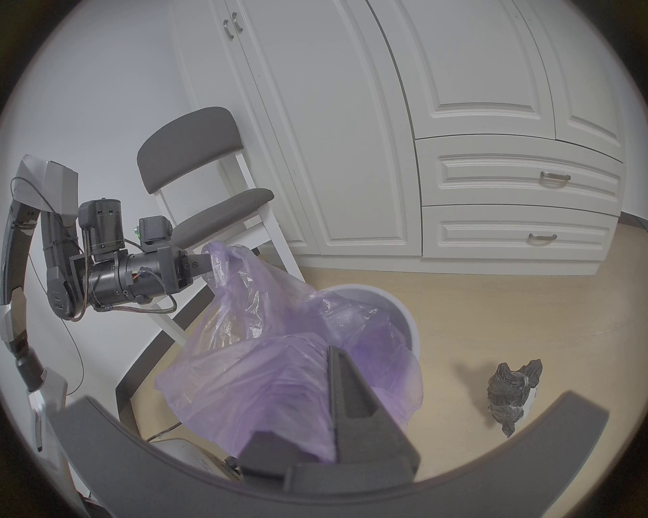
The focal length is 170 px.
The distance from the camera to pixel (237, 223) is 287 millimeters.
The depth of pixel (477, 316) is 384 millimeters.
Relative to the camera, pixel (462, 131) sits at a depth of 285 millimeters.
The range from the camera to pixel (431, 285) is 537 millimeters.
